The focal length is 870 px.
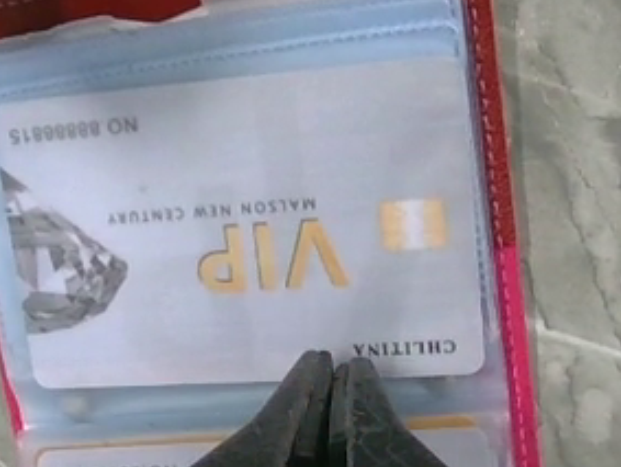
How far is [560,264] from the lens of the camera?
0.15 meters

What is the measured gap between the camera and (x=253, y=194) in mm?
151

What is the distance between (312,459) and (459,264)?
0.06 meters

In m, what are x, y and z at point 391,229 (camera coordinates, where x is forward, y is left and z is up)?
(0.147, -0.014, 0.001)

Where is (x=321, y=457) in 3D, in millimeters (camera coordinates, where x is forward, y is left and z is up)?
(103, -1, -27)

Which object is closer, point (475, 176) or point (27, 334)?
point (475, 176)

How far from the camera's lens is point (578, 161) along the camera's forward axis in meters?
0.15

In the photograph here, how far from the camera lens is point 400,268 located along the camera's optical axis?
5.80 inches

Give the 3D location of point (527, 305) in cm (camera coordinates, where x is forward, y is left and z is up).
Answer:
(15.3, -3.9, -1.3)

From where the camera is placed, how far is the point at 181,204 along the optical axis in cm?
15.5

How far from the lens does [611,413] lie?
152 millimetres

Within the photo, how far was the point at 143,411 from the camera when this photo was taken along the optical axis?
0.16 meters

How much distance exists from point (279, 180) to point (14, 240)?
0.05 m

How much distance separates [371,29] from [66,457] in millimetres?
96

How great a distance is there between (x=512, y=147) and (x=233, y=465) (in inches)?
3.22

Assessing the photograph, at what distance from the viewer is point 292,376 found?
0.14 metres

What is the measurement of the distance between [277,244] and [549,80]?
0.06 m

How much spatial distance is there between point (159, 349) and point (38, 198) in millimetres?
36

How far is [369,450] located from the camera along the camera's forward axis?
0.319ft
